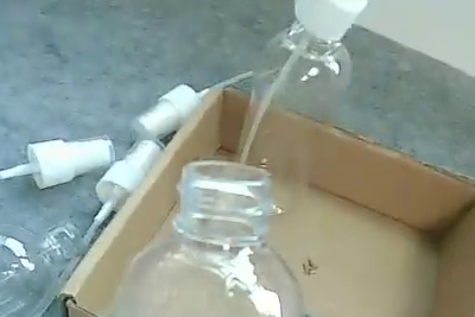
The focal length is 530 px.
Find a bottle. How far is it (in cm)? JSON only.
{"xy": [303, 69], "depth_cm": 22.6}
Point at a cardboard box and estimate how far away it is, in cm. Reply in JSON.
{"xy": [387, 251], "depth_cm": 28.5}
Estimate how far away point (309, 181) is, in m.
0.305
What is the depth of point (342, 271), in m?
0.272
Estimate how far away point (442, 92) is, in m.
0.388
